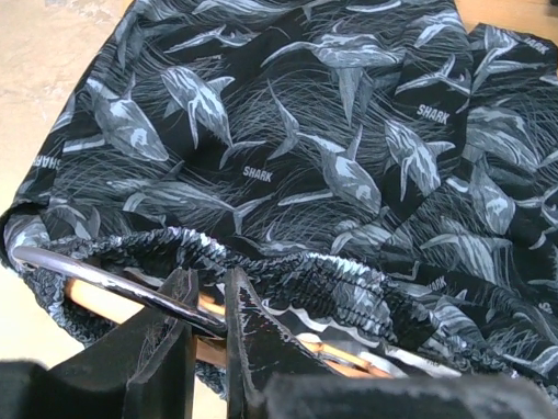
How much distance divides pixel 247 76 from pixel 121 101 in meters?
0.104

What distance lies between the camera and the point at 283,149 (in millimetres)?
401

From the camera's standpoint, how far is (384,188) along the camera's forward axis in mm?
409

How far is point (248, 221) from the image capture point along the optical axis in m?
0.400

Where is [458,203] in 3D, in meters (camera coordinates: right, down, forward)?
(0.149, -0.005, 0.409)

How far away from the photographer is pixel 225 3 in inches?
16.11

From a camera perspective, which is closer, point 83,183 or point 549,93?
point 83,183

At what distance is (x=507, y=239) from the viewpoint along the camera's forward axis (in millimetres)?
410

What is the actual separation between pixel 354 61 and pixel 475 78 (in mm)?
93

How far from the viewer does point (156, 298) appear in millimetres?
110

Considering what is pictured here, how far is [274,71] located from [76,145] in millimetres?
169

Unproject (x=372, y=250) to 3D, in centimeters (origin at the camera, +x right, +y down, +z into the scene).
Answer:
(7.8, 3.5, 40.9)

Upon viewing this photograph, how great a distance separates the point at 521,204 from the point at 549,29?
172mm

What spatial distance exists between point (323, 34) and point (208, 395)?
331 millimetres

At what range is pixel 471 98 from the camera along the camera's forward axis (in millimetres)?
383

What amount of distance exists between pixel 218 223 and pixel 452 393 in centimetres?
36.1

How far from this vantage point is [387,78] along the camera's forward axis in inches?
15.21

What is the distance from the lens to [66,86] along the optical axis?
433 millimetres

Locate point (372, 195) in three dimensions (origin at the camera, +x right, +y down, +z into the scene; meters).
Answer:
(0.078, -0.012, 0.411)

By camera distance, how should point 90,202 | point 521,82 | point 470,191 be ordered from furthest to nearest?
point 470,191, point 521,82, point 90,202

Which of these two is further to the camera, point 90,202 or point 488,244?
point 488,244

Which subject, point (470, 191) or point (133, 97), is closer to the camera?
point (133, 97)

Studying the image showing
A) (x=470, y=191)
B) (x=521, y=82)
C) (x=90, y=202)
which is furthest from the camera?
(x=470, y=191)
